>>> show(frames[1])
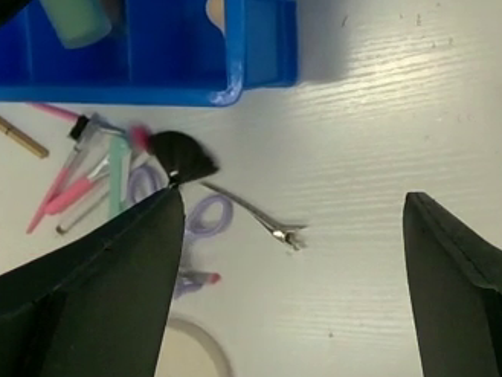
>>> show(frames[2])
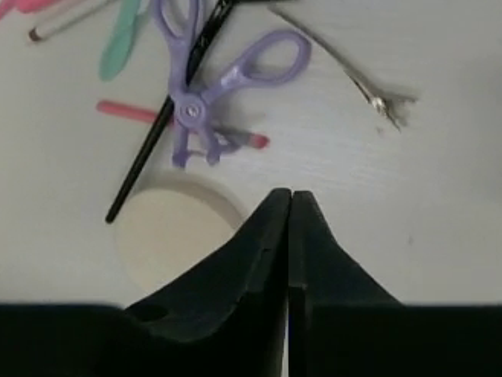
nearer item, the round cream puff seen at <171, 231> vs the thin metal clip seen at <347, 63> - the thin metal clip
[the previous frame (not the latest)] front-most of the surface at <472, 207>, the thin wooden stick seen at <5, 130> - the surface at <472, 207>
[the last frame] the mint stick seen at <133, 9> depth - 311 mm
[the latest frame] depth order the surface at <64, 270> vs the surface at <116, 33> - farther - the surface at <64, 270>
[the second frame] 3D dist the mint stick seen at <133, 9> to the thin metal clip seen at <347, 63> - 116 mm
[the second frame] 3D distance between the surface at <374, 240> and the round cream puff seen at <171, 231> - 118 mm
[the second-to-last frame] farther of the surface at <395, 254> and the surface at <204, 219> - the surface at <204, 219>
